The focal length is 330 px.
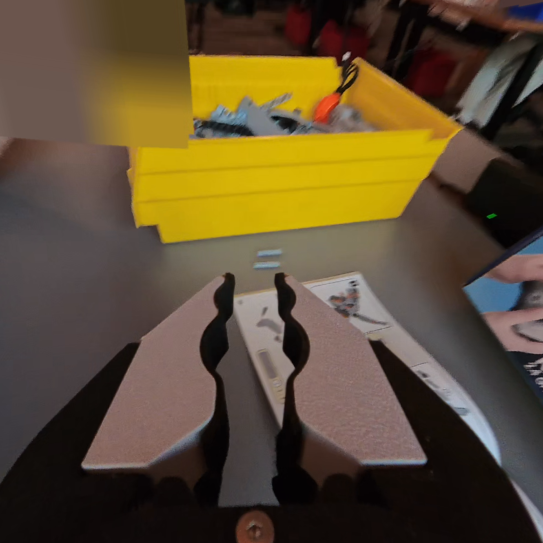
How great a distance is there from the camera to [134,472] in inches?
2.29

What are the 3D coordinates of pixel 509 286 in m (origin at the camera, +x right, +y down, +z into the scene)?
(0.173, 0.013, 0.246)

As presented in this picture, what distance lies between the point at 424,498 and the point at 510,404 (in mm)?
232

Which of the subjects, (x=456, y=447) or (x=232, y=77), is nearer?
(x=456, y=447)

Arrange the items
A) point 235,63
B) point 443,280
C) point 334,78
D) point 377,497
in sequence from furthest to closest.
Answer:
point 334,78 > point 235,63 > point 443,280 > point 377,497

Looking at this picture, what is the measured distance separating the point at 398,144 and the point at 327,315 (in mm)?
256

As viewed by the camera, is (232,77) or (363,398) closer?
(363,398)

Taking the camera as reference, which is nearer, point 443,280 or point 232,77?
point 443,280

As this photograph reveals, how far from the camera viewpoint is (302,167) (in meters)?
0.295

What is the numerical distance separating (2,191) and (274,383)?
0.356 meters

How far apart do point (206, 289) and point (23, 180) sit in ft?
1.221

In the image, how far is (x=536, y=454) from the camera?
8.09 inches

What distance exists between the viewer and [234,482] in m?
0.175

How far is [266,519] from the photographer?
0.158 ft

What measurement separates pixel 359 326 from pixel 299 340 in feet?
0.594

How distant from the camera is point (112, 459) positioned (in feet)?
0.196

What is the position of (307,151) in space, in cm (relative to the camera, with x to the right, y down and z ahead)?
(2.9, -9.7, 28.4)

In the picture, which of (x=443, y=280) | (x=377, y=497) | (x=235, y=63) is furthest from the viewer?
(x=235, y=63)

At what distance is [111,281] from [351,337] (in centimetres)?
24.2

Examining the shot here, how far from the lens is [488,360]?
0.256 meters

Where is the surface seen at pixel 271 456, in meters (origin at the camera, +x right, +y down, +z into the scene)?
(-0.001, 0.112, 0.188)

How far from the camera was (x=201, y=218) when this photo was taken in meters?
0.305

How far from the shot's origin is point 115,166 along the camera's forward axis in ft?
1.349
